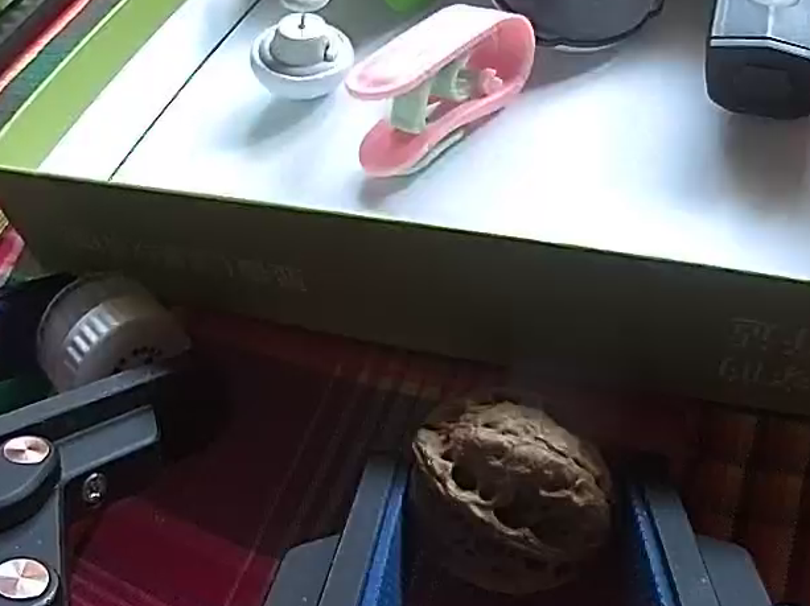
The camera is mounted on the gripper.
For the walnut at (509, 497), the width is 2.8 centimetres.
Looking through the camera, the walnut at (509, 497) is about 10.6 centimetres away.
